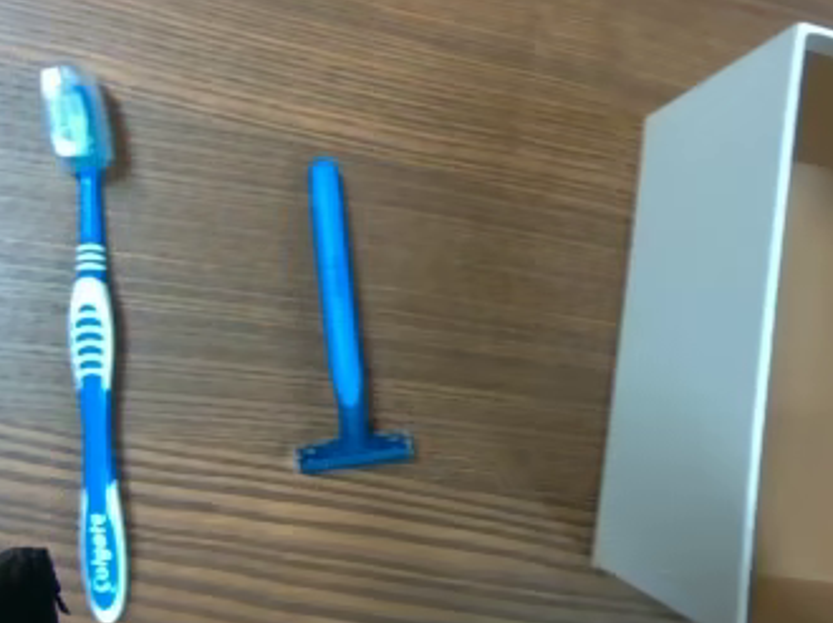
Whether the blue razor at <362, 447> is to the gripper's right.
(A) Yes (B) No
(B) No
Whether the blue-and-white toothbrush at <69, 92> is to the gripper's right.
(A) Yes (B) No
(B) No
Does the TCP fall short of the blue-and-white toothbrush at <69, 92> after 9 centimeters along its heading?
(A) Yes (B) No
(A) Yes
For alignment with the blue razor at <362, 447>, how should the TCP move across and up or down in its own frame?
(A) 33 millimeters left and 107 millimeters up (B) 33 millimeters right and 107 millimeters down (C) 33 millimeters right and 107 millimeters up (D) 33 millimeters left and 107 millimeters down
(D) 33 millimeters left and 107 millimeters down
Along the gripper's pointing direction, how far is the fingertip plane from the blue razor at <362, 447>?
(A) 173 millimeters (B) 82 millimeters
(A) 173 millimeters
